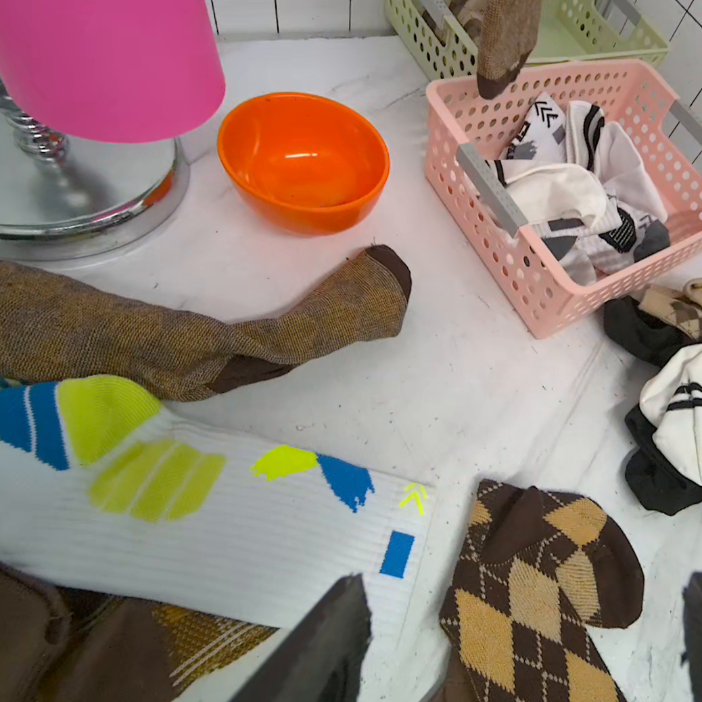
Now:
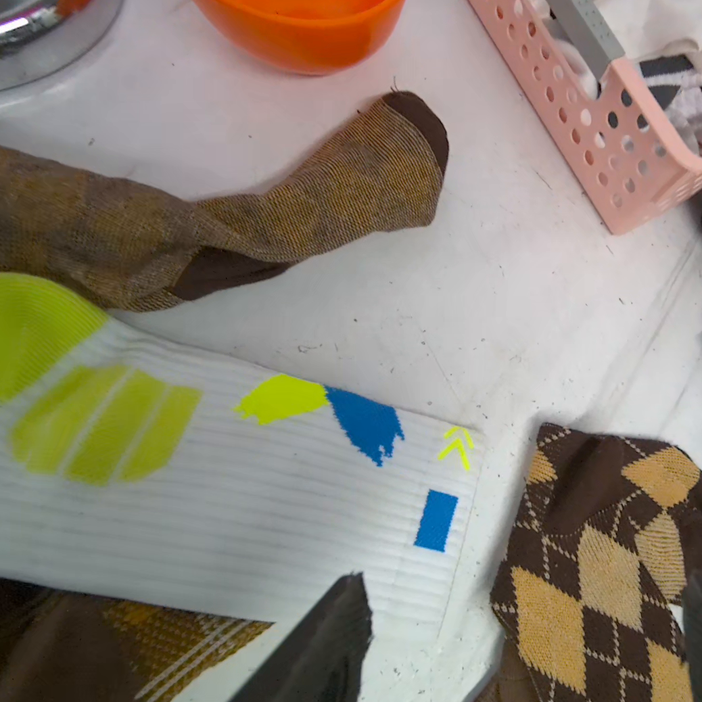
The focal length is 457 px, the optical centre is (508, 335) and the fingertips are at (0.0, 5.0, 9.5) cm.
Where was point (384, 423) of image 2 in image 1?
[359, 480]
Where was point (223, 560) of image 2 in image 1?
[238, 578]
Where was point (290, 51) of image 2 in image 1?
[300, 221]
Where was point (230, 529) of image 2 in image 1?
[243, 555]
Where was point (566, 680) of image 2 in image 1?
[498, 680]
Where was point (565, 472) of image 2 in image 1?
[497, 515]
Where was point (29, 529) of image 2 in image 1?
[102, 551]
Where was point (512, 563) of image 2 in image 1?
[456, 586]
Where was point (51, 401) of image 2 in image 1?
[119, 465]
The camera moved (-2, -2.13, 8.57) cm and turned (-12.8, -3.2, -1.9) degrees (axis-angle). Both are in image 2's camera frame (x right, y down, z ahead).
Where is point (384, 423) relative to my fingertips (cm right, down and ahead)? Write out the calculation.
Match in image 1: (359, 480)
Lens distortion: small, but non-square pixels can throw off triangulation
Estimated depth ≈ 20.5 cm
Right of the camera ≈ -5.6 cm
Down from the camera ≈ 3.7 cm
From the fingertips = (right, down, depth) - fingertips = (-5.6, 3.7, 20.5) - (0.0, 5.0, 9.5) = (-5.6, -1.3, 11.0) cm
Between the fingers? no
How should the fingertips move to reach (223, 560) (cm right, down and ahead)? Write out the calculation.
Match in image 1: (238, 578)
Lens distortion: small
With the camera's turn undone = (238, 578) rotated by (12.8, 3.2, 1.9) degrees = (286, 447)
Disparity in y = 447 - 560 = -113 px
Pixels from centre = 447 - 335 = 112 px
Depth = (focal length × move down - pixels from centre × move ahead) / disparity = (457 × (-2.13) - 112 × 8.57) / (-113) = (-973.41 - 959.84) / (-113) = -1933.25 / (-113) = 17.1 cm
Right of the camera ≈ -10.8 cm
Down from the camera ≈ 7.9 cm
From the fingertips = (right, down, depth) - fingertips = (-10.8, 7.9, 17.1) - (0.0, 5.0, 9.5) = (-10.8, 2.9, 7.6) cm
Between the fingers? no
